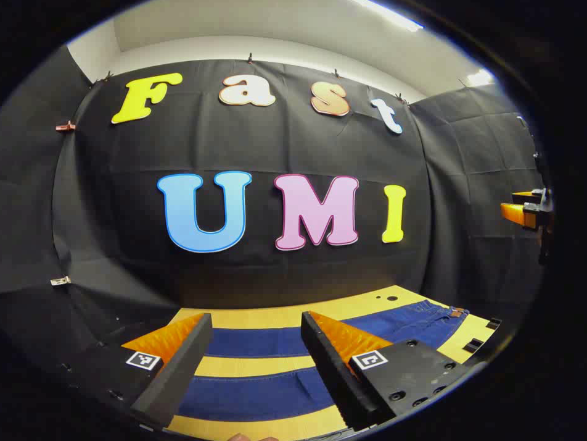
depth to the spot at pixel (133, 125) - 0.475 metres.
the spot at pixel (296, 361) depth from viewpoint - 0.435 metres.
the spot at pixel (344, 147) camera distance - 0.746 metres.
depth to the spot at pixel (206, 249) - 0.612 metres.
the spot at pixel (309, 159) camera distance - 0.702 metres.
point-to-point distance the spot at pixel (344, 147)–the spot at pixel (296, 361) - 0.873 metres.
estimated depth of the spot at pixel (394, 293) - 0.876 metres.
